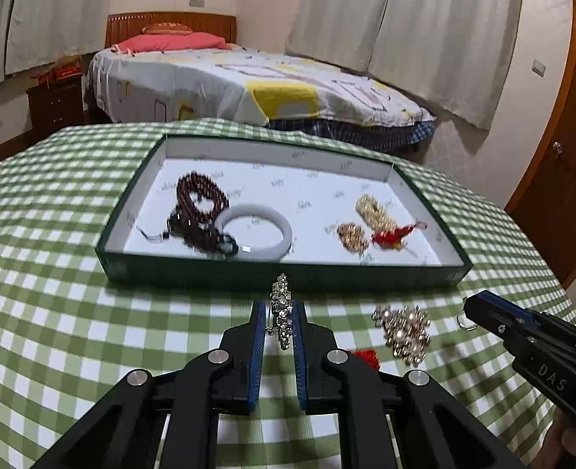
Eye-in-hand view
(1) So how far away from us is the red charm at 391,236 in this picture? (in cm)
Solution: ~25.9 centimeters
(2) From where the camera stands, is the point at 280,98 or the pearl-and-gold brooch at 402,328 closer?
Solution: the pearl-and-gold brooch at 402,328
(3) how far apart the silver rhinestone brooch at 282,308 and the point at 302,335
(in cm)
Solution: ~3.5 centimeters
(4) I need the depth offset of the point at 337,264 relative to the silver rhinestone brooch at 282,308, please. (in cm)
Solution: ~5.1 centimeters
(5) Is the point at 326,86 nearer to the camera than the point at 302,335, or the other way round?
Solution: the point at 302,335
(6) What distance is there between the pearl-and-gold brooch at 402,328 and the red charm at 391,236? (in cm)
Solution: ~10.7 centimeters
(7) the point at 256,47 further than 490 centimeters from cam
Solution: no
